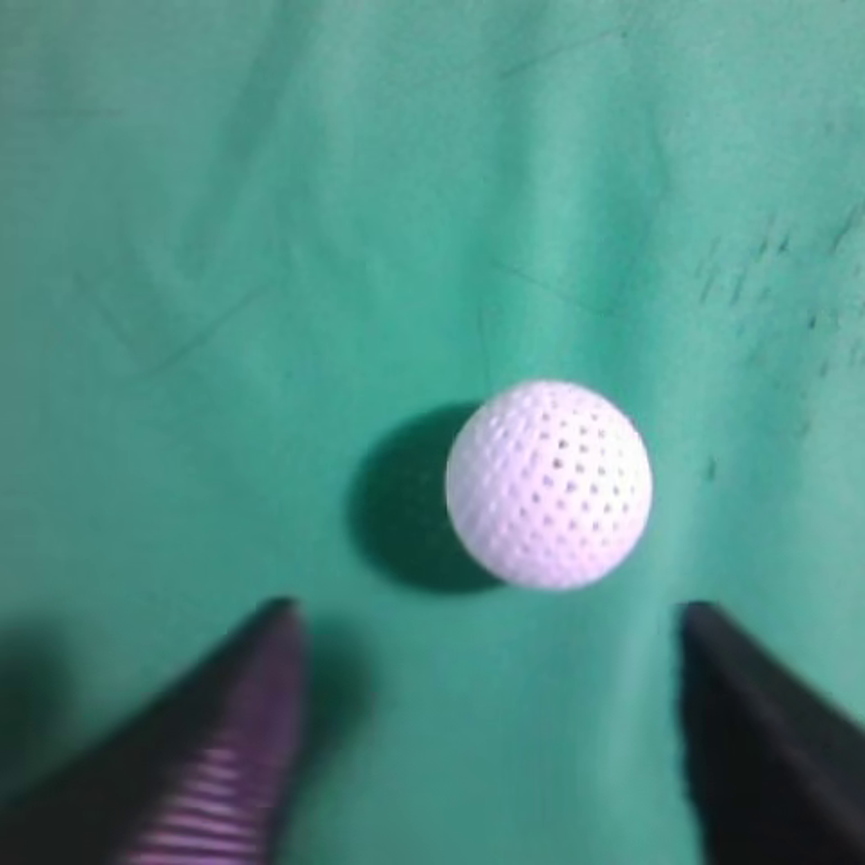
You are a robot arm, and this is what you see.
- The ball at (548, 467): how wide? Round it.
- 4 centimeters
